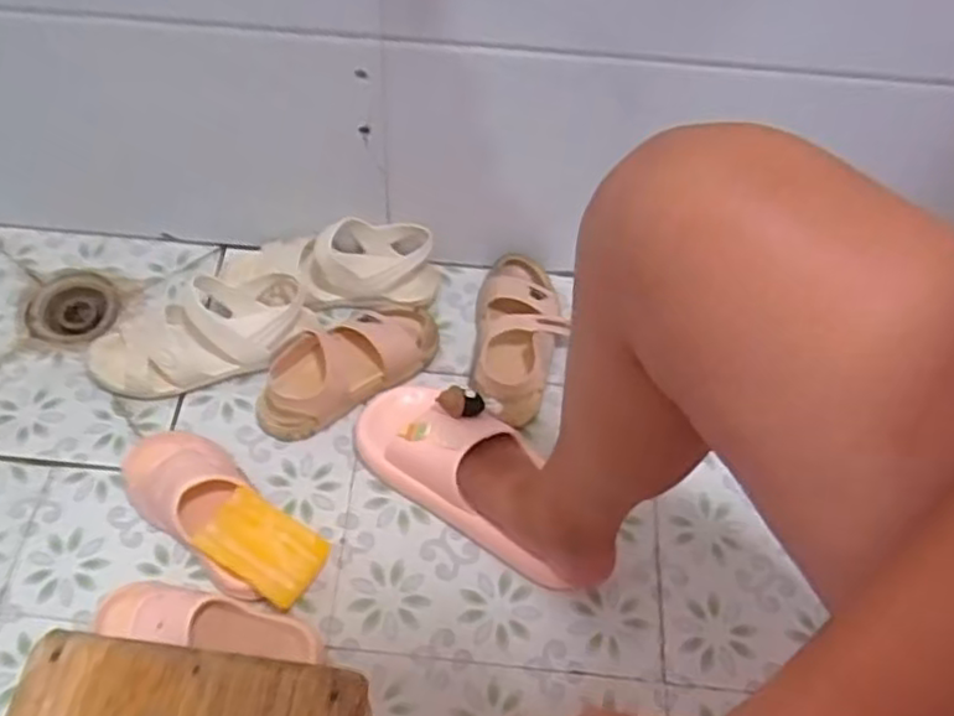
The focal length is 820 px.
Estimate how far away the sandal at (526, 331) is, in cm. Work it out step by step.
Edge pixels: (542, 268), (488, 408)
Actual span ≈ 16.2 cm
Apparent span = √((542 − 488)² + (408 − 268)²) = 150 px
Depth = focal length × actual span ÷ apparent span = 820 × 16.2 ÷ 150 = 88.6 cm
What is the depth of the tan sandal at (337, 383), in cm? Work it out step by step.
Edge pixels: (256, 417), (431, 315)
Actual span ≈ 21.4 cm
Apparent span = √((431 − 256)² + (417 − 315)²) = 203 px
Depth = focal length × actual span ÷ apparent span = 820 × 21.4 ÷ 203 = 86.4 cm
